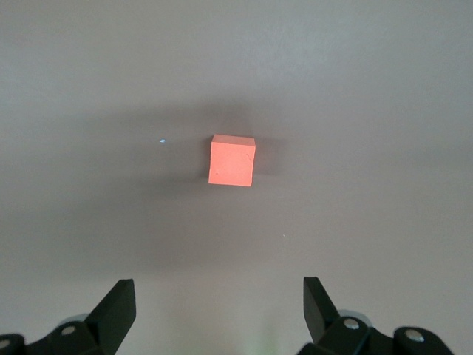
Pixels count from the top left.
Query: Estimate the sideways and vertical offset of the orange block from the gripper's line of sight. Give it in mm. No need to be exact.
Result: About 5 millimetres right and 57 millimetres up.
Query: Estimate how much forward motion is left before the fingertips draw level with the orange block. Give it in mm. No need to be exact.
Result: The orange block is 247 millimetres ahead.
